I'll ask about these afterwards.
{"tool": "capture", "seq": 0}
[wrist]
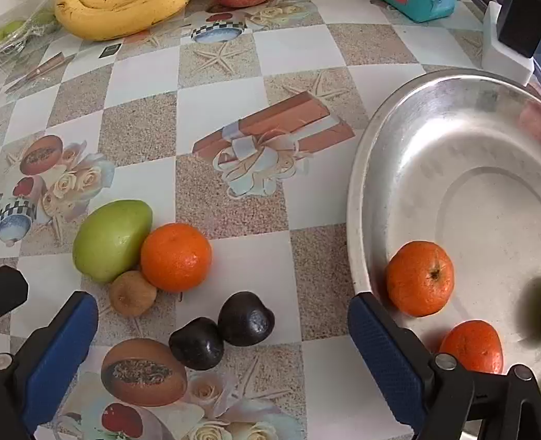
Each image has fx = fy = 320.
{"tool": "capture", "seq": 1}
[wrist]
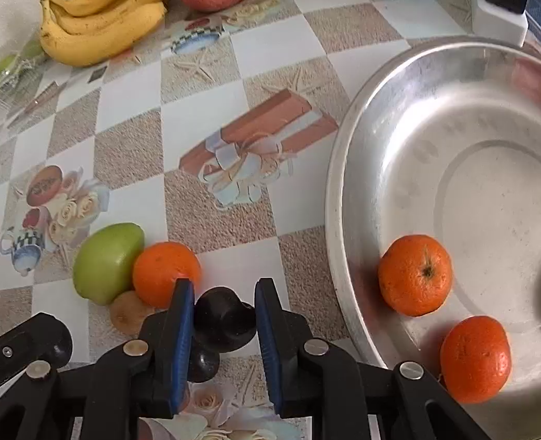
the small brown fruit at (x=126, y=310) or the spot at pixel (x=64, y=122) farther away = spot at pixel (x=64, y=122)
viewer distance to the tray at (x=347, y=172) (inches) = 5.8
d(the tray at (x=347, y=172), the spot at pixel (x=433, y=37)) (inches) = 6.4
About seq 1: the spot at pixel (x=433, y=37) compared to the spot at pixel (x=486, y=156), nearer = spot at pixel (x=486, y=156)
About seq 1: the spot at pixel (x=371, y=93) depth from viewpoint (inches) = 6.1
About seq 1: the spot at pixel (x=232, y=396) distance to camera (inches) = 5.8
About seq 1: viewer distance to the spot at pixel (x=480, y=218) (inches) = 6.0
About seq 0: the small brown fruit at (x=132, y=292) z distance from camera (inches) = 5.9
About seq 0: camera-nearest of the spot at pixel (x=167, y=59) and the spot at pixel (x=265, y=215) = spot at pixel (x=265, y=215)
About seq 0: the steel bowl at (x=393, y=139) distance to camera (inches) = 6.8
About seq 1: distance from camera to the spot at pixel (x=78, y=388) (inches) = 2.3
